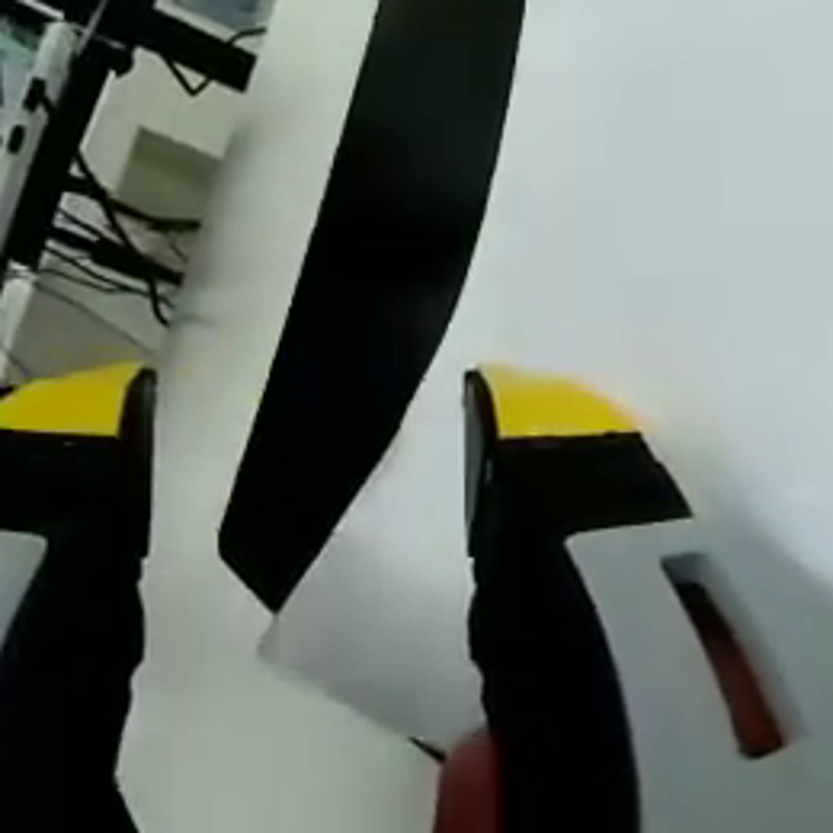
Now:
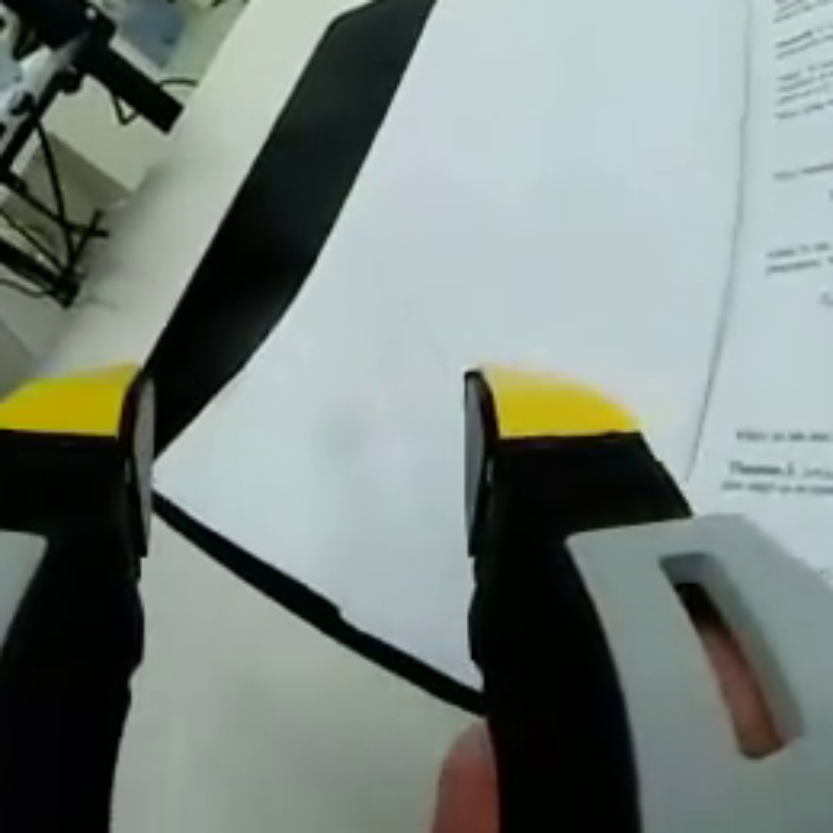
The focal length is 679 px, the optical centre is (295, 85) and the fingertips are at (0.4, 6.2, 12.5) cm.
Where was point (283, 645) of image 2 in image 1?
out of view
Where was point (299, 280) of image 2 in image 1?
[472, 237]
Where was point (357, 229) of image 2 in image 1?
[528, 147]
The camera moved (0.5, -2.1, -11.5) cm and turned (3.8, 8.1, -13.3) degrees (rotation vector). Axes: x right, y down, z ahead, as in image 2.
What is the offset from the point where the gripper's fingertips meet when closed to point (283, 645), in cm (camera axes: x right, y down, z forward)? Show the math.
In image 1: out of view, so can't triangulate
Depth by eye ≈ 15.8 cm
Right of the camera ≈ -0.4 cm
Down from the camera ≈ 17.5 cm
From the fingertips = (right, down, depth) − fingertips = (-0.4, 17.5, 15.8) − (0.4, 6.2, 12.5) = (-0.8, 11.3, 3.3) cm
Between the fingers? no
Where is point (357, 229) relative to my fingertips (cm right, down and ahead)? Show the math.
In image 1: (528, 147)
Lens distortion: too large to triangulate
Depth by eye ≈ 28.4 cm
Right of the camera = (x − centre x) × depth ÷ focal length = (357 − 295) × 28.4 ÷ 679 = 2.6 cm
Down from the camera = (y − centre y) × depth ÷ focal length = (229 − 85) × 28.4 ÷ 679 = 6.0 cm
From the fingertips = (right, down, depth) − fingertips = (2.6, 6.0, 28.4) − (0.4, 6.2, 12.5) = (2.2, -0.2, 15.9) cm
Between the fingers? no
